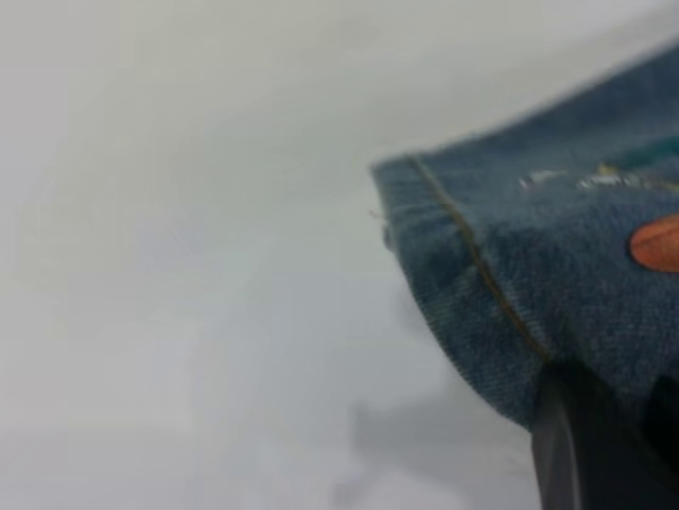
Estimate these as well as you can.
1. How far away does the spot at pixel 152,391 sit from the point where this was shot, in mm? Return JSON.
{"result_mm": 380}
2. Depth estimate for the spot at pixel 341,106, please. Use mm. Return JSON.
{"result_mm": 356}
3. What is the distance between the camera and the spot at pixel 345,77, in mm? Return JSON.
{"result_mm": 356}
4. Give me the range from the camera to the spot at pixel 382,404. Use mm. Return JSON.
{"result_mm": 333}
